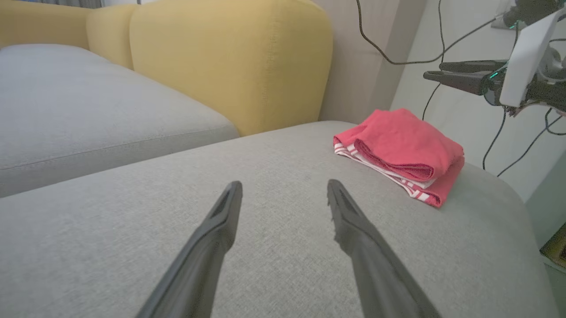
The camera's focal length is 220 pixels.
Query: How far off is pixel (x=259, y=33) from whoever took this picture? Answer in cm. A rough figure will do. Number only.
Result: 54
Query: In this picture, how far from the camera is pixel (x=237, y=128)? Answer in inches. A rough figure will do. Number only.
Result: 26
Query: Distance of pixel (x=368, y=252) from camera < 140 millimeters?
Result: yes
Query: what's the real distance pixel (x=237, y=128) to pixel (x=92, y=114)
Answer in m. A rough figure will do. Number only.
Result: 0.34
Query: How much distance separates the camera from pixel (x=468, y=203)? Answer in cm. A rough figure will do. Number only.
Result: 31
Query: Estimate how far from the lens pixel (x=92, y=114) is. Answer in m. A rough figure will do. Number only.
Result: 0.43
